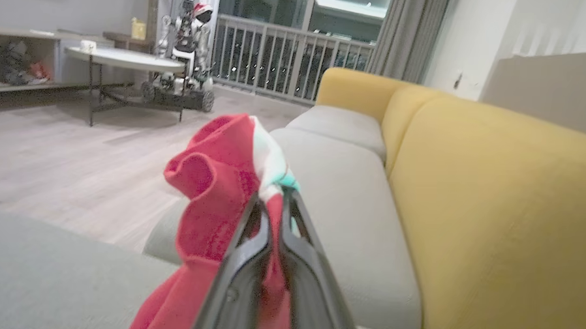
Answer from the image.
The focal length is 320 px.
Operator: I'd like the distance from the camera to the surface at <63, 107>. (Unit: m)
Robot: approximately 2.29m
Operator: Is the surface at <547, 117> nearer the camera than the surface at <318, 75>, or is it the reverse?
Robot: the surface at <547, 117>
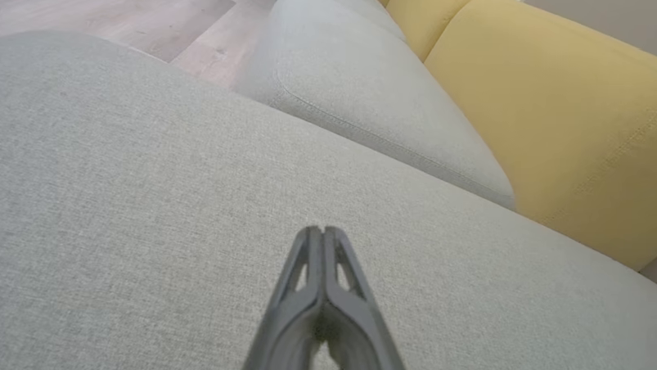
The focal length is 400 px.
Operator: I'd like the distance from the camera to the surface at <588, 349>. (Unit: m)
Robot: approximately 0.35m
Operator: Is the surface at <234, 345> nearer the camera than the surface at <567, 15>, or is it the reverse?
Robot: the surface at <234, 345>
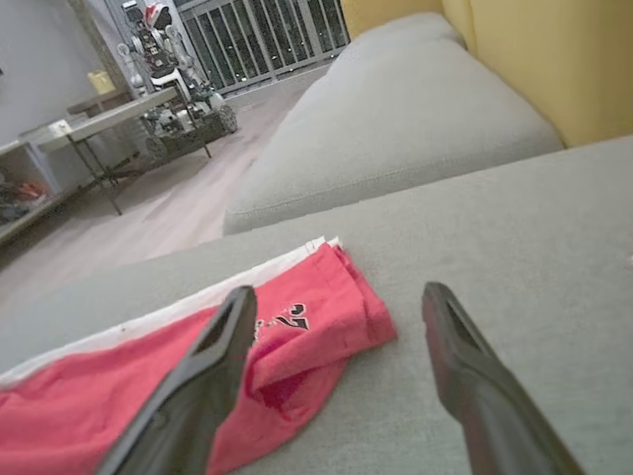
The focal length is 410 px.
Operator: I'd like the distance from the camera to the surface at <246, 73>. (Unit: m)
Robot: approximately 4.19m
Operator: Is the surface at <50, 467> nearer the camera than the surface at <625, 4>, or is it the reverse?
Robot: the surface at <50, 467>
